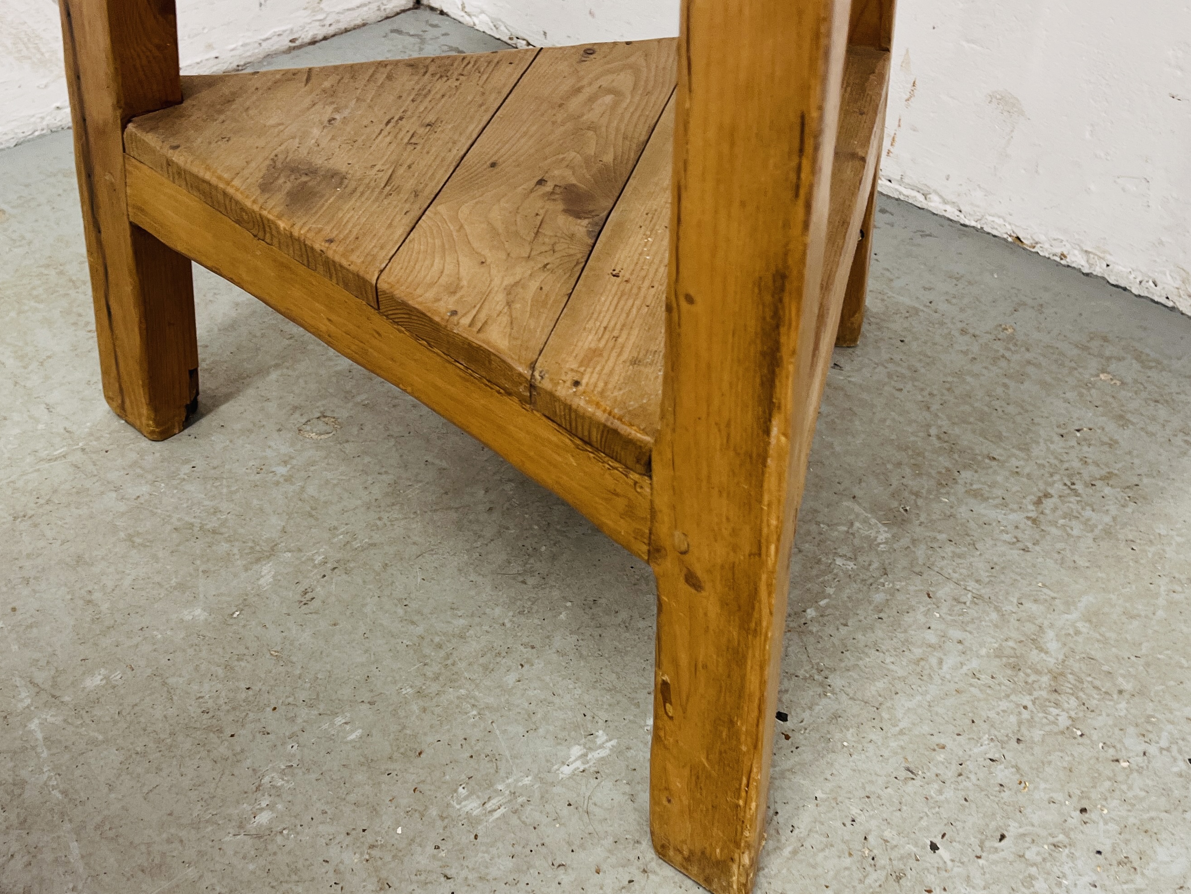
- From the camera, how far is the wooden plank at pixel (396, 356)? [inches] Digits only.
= 35.3
